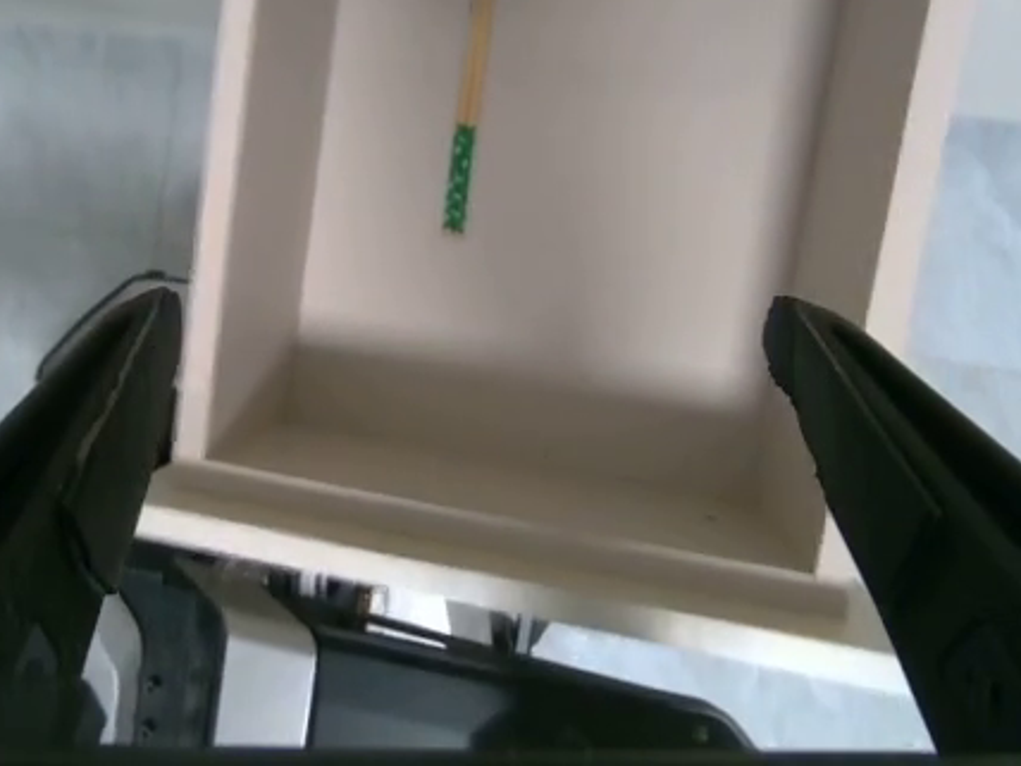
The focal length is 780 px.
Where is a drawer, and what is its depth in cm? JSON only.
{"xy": [490, 423], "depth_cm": 53.0}
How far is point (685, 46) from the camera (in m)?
0.48
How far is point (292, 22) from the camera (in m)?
0.43
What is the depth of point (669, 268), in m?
0.49
